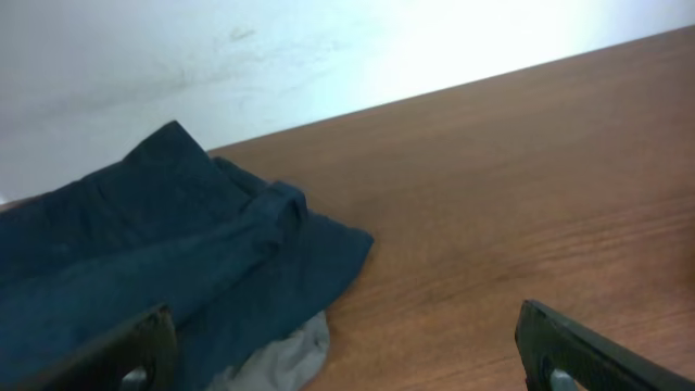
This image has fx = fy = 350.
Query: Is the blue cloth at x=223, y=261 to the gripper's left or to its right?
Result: Left for the blue cloth.
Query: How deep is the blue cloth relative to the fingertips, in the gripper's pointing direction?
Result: That'd be 13 centimeters.
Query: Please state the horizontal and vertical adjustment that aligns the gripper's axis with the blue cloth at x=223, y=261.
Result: The gripper should go 9 centimeters to the left and 7 centimeters down.
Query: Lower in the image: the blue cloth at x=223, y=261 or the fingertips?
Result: The fingertips are lower in the image.
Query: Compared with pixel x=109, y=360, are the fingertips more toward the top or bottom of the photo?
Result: The fingertips are closer to the top edge than pixel x=109, y=360.
